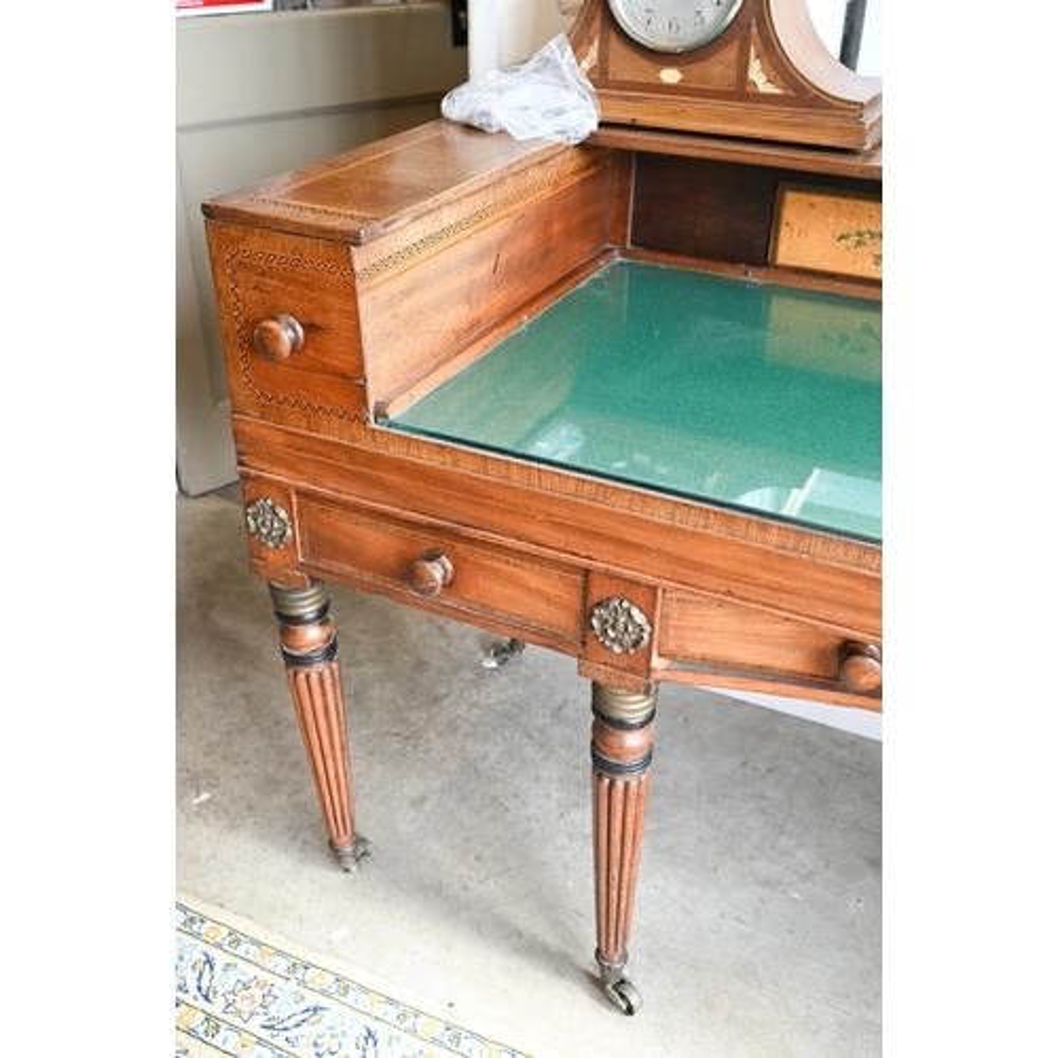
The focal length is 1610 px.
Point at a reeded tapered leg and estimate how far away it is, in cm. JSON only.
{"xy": [618, 826], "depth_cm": 213.6}
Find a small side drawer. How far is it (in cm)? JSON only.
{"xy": [468, 566], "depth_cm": 204.7}
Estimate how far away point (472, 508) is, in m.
1.973
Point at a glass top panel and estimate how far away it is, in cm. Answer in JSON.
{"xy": [690, 392], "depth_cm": 202.2}
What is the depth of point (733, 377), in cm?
205.8
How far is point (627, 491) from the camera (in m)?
1.852
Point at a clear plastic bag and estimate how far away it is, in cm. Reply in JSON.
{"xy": [530, 98], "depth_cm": 223.9}
